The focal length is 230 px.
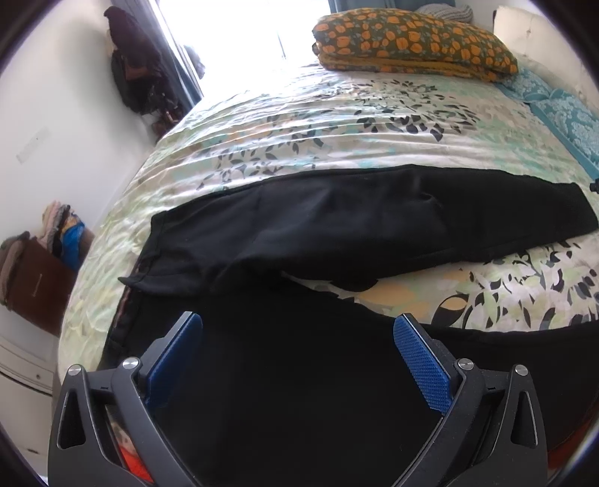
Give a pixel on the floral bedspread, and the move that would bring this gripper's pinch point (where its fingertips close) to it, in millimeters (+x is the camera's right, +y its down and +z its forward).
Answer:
(337,124), offset (85, -296, 303)

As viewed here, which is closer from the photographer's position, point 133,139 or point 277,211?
point 277,211

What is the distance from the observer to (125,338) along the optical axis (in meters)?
0.231

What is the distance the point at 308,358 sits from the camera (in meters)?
0.175

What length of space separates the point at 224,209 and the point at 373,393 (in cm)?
29.9

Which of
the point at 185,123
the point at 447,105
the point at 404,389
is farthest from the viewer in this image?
the point at 185,123

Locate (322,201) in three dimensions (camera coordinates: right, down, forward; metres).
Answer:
(0.033, -0.059, 0.287)

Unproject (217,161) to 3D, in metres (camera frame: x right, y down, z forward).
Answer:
(-0.169, -0.183, 0.448)

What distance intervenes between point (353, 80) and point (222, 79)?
8.466 ft

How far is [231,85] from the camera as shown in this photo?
3.046 ft

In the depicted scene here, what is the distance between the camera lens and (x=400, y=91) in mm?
536

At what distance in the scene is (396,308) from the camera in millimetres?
198

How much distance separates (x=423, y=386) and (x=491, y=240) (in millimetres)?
246

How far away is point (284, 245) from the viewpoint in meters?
0.231

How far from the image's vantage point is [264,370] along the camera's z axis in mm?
175

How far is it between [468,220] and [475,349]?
0.167m

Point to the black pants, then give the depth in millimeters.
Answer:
(356, 228), 254 millimeters

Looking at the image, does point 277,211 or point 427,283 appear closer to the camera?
point 427,283

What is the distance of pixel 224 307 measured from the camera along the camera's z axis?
218 mm
